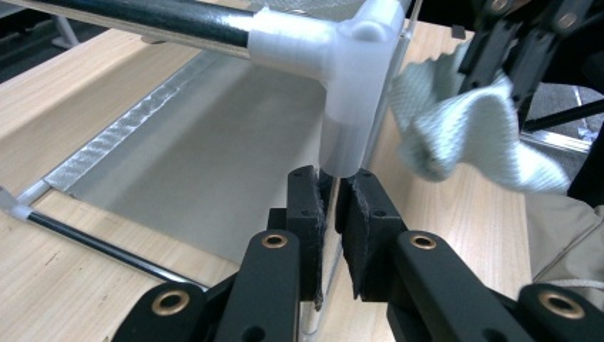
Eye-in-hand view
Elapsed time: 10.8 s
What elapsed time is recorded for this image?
The recorded elapsed time is 10.8 s.
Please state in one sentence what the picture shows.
The picture shows two black grippers at work over a wooden surface, one grasping a tubular frame near its corner and the other holding a light-coloured cloth.
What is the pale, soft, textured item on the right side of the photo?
A cloth.
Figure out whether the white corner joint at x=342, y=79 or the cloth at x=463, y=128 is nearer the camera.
white corner joint
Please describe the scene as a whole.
A black gripper holds part of a frame, made of tubes and a translucent white corner joint, above a light wooden surface. A grey panel lies within the frame, and a second black gripper at the upper right holds a pale textured cloth.
